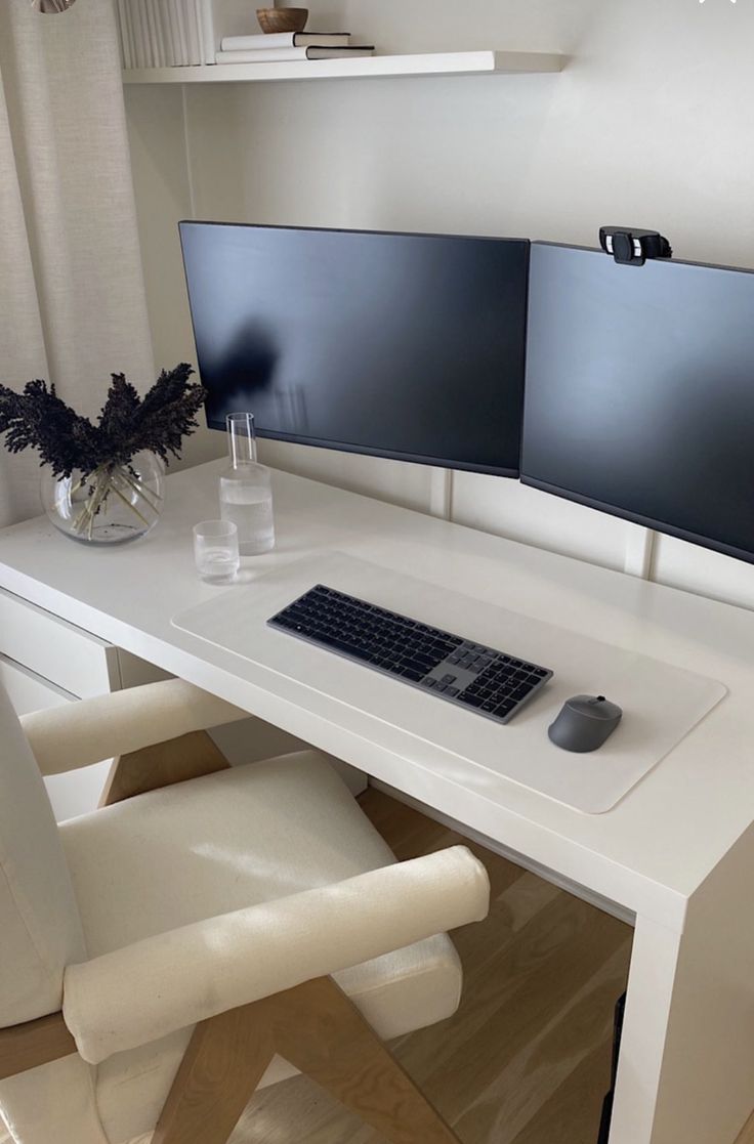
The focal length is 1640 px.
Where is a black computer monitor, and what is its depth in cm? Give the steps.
Pixel: (365, 339)
Opposite edges: (190, 297), (519, 377)
Size in the image = sqrt((519 - 190)**2 + (377 - 297)**2) = 339 px
Real size ~ 50.4 cm
Distance from the camera = focal length * real size / size in the image = 1640 * 50.4 / 339 = 243.8 cm
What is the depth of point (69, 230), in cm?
264.9
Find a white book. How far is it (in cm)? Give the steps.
Pixel: (292, 54)
Opposite edges: (215, 58), (373, 50)
Size in the image = sqrt((373 - 215)**2 + (58 - 50)**2) = 158 px
Real size ~ 23.7 cm
Distance from the camera = focal length * real size / size in the image = 1640 * 23.7 / 158 = 246.0 cm
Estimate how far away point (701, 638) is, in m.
2.265
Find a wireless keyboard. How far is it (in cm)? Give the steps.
Pixel: (414, 652)
Opposite edges: (284, 608), (534, 693)
Size in the image = sqrt((534 - 284)**2 + (693 - 608)**2) = 264 px
Real size ~ 35.5 cm
Distance from the camera = focal length * real size / size in the image = 1640 * 35.5 / 264 = 220.5 cm
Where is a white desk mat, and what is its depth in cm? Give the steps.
Pixel: (447, 722)
Opposite edges: (181, 612), (679, 735)
Size in the image = sqrt((679 - 181)**2 + (735 - 612)**2) = 513 px
Real size ~ 67.7 cm
Distance from the camera = focal length * real size / size in the image = 1640 * 67.7 / 513 = 216.4 cm
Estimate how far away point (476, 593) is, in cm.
239.0
